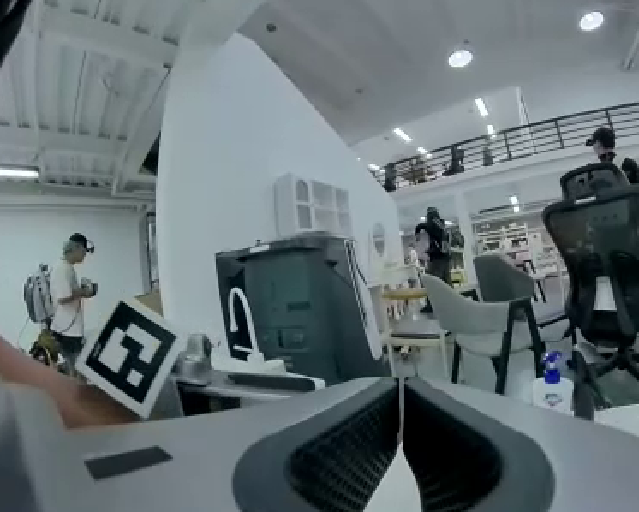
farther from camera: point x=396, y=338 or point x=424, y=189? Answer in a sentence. For point x=396, y=338 versus point x=424, y=189, the deeper object is point x=424, y=189.
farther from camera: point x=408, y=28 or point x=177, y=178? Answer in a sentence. For point x=408, y=28 versus point x=177, y=178, the deeper object is point x=408, y=28.
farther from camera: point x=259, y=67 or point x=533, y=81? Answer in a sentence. For point x=259, y=67 versus point x=533, y=81, the deeper object is point x=533, y=81.
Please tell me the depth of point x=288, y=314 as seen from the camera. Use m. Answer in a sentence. Point x=288, y=314 has a depth from the camera of 1.3 m.
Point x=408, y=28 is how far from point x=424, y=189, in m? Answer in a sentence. The distance from point x=424, y=189 to point x=408, y=28 is 3.8 m.
